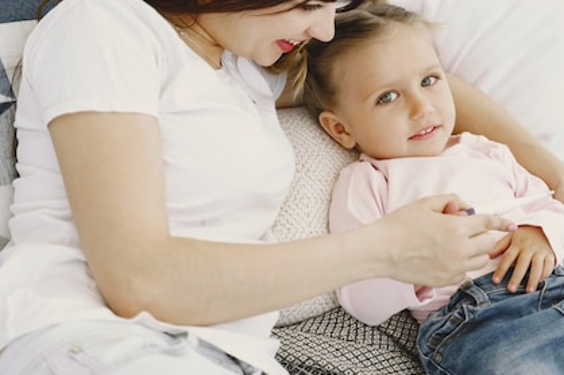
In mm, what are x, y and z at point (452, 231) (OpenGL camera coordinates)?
(203, -52, -1159)

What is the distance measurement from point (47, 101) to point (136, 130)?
0.10 meters

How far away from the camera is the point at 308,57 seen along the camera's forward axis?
1.54 m

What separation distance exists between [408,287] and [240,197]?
10.7 inches

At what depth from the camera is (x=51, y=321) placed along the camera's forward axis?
103cm

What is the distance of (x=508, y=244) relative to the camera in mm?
1349

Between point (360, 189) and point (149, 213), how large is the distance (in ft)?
1.51

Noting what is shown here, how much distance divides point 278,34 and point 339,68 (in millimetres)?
281

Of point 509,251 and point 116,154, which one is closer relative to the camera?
point 116,154

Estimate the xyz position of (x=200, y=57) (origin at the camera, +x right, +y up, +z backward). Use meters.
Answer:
(-0.10, 0.16, -1.23)

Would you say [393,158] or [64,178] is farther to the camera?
[393,158]

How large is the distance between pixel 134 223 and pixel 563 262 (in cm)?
67

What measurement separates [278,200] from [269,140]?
0.08m

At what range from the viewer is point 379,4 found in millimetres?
1547

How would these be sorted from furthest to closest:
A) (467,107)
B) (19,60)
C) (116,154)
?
(467,107) → (19,60) → (116,154)

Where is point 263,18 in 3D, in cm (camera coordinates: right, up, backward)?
(-2, 21, -120)

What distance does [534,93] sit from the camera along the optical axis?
1.67m

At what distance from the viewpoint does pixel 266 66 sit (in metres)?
1.41

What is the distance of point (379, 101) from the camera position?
1458 millimetres

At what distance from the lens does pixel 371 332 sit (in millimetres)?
1380

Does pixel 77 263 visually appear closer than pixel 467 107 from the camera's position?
Yes

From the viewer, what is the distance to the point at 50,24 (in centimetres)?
112

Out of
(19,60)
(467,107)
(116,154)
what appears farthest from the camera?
(467,107)
